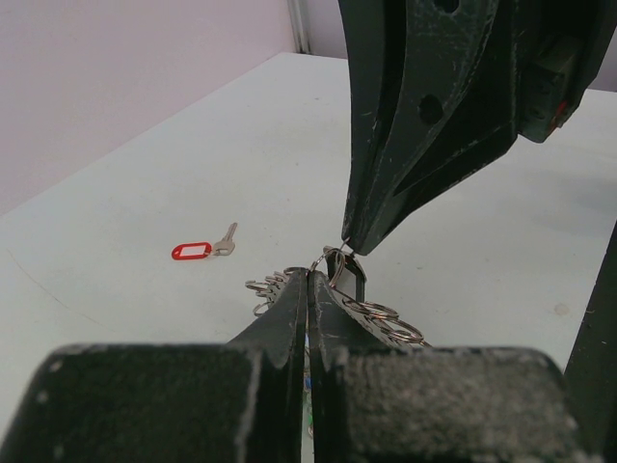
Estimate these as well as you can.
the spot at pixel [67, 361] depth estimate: 34 mm
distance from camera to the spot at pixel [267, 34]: 828 mm
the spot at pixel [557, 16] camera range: 109 mm
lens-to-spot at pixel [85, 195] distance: 562 mm
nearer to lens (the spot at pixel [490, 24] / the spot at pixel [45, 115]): The spot at pixel [490, 24]
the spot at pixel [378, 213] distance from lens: 149 mm
